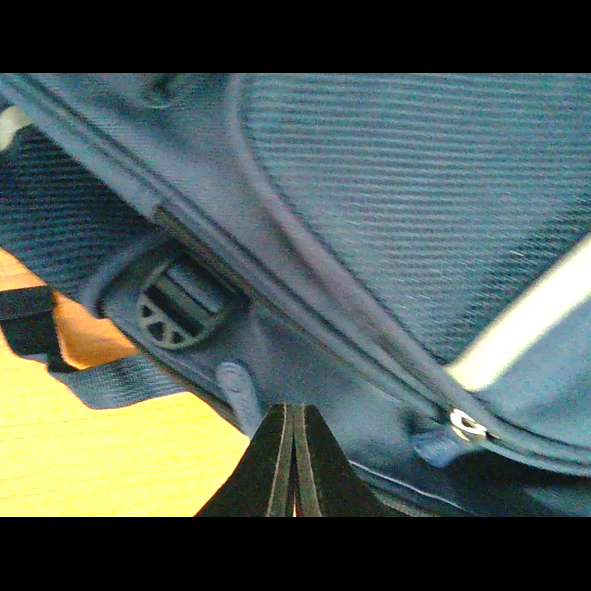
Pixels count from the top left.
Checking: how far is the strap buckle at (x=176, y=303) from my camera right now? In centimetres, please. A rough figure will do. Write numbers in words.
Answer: Fourteen centimetres
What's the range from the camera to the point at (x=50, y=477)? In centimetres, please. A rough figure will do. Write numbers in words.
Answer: Nineteen centimetres
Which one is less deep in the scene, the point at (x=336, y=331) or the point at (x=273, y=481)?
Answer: The point at (x=273, y=481)
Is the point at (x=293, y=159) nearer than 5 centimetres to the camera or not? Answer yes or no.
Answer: No
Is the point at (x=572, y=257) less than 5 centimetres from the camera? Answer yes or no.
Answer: No
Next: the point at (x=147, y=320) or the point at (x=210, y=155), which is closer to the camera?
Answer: The point at (x=210, y=155)
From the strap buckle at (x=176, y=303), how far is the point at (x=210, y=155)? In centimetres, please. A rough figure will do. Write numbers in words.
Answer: Six centimetres
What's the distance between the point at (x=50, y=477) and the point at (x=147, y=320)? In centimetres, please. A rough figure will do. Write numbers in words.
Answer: Twelve centimetres
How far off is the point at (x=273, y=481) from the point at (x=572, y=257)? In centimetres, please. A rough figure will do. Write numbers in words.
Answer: Nine centimetres
